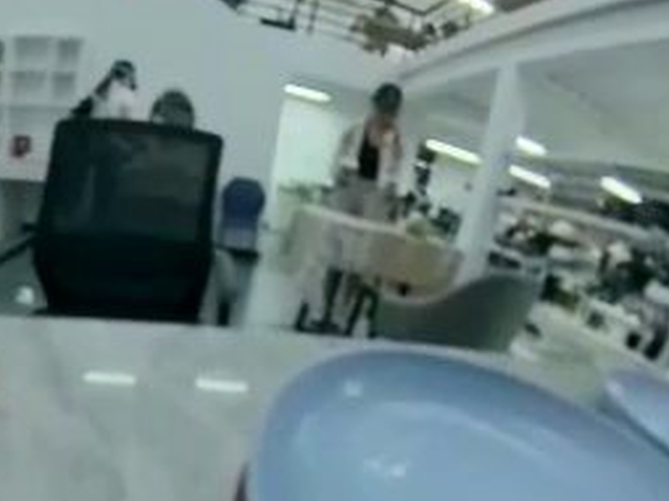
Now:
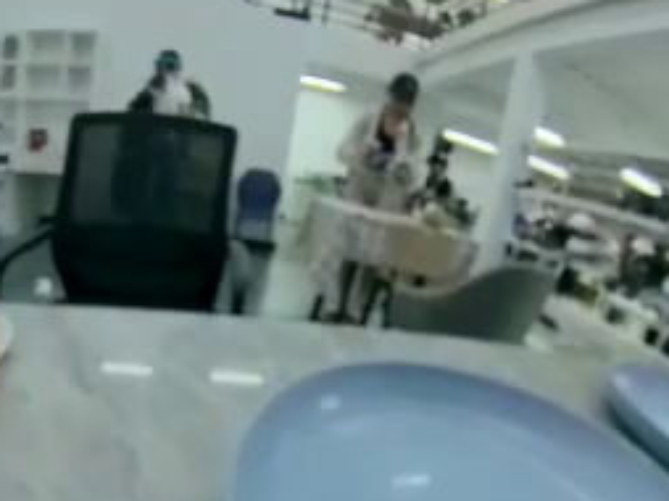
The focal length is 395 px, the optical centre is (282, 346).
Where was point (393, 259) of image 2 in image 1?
[378, 268]
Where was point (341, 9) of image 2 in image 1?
[326, 19]
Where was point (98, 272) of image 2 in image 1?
[81, 282]
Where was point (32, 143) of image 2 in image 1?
[16, 150]
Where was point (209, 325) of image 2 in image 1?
[195, 337]
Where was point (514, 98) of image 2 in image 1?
[497, 109]
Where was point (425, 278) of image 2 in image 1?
[409, 286]
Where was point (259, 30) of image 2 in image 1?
[246, 39]
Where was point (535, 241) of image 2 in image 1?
[518, 249]
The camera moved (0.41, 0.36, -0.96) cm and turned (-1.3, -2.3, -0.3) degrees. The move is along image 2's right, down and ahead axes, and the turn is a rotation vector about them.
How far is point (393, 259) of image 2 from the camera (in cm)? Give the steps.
In image 1: (378, 268)
Lens distortion: small
Corrected for the turn = (378, 268) rotated by (1.3, 2.3, 0.3) degrees = (396, 258)
Parallax in x = 396 - 393 = 3 px, too small to triangulate
Depth ~ 168.3 cm
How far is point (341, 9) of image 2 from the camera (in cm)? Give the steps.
In image 1: (326, 19)
Lens distortion: too large to triangulate
Depth ~ 438.0 cm
